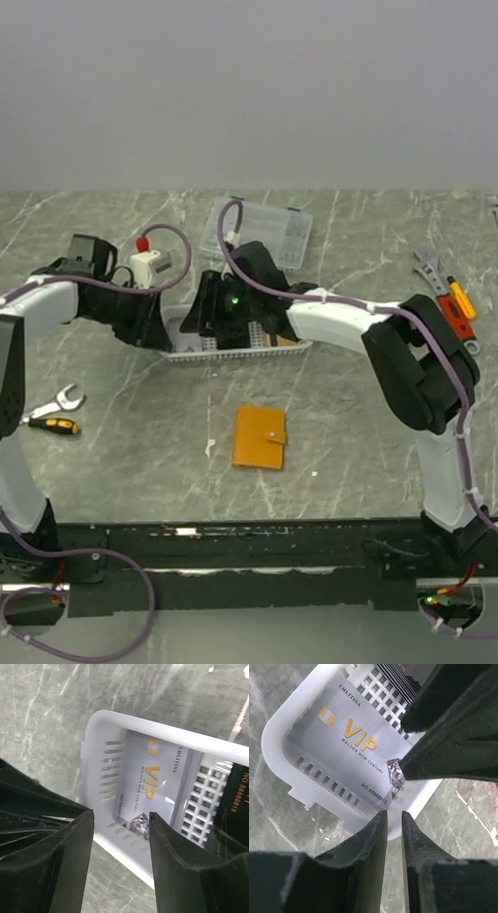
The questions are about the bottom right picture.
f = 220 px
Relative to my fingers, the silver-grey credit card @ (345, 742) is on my left.
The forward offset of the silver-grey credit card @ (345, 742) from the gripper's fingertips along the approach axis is 1.6 inches.
